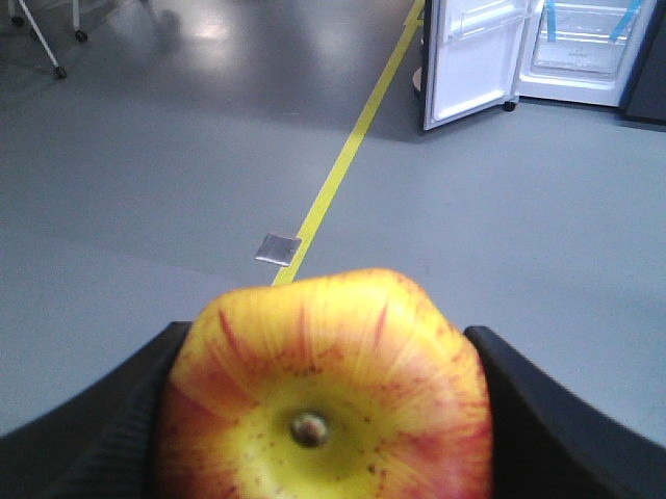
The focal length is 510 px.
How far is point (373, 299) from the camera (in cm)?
9.4
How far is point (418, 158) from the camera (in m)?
1.827
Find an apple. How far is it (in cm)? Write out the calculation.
Location: (331, 387)
Edges: (167, 384), (485, 384)
Apparent span = 485 − 167 = 318 px
Real span ≈ 6.0 cm
Distance from the camera = focal length × real span ÷ apparent span = 510 × 6.0 ÷ 318 = 9.6 cm
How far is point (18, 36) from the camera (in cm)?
278.9
